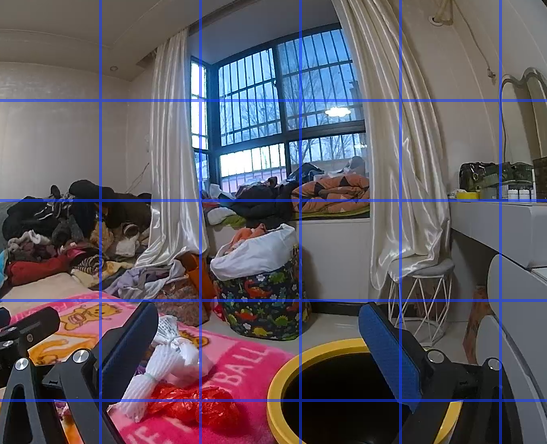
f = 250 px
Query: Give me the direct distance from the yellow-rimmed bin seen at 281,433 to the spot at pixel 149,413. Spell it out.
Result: Nineteen centimetres.
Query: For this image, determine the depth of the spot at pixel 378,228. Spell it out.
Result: One hundred twenty-four centimetres.
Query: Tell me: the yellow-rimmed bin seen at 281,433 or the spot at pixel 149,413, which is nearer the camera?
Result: The yellow-rimmed bin seen at 281,433.
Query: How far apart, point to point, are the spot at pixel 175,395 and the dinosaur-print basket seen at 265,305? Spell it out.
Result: One hundred two centimetres.
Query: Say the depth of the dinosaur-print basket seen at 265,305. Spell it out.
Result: One hundred twenty-four centimetres.
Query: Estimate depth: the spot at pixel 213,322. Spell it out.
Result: One hundred fifty-seven centimetres.
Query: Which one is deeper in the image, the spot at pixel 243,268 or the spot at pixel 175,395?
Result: The spot at pixel 243,268.
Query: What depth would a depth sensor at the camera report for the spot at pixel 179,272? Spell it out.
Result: One hundred fifty-six centimetres.
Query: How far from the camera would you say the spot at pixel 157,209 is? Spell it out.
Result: One hundred ninety-one centimetres.
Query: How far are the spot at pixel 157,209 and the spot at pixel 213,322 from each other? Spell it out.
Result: One hundred five centimetres.
